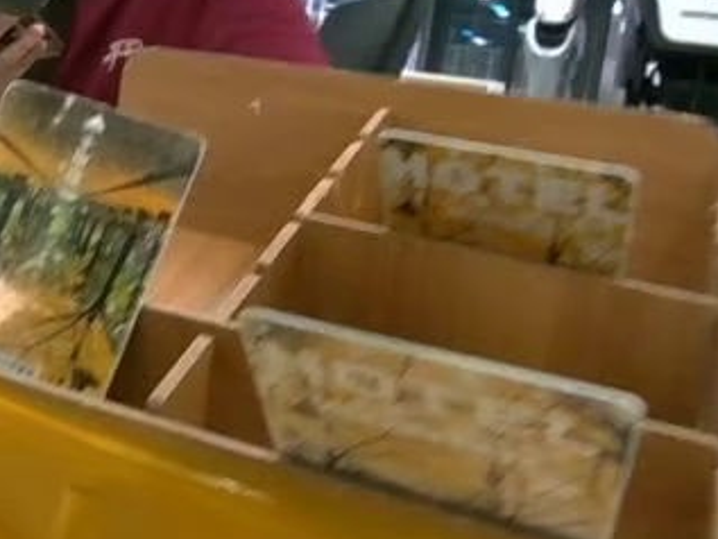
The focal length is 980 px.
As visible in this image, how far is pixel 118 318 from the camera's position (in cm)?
21.2

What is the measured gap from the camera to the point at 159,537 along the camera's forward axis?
17.9 cm

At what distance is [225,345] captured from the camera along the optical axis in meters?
0.209

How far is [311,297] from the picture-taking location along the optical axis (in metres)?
0.255

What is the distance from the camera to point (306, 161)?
0.332 m

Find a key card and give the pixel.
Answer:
(53, 229)

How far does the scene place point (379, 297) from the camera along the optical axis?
0.821 ft
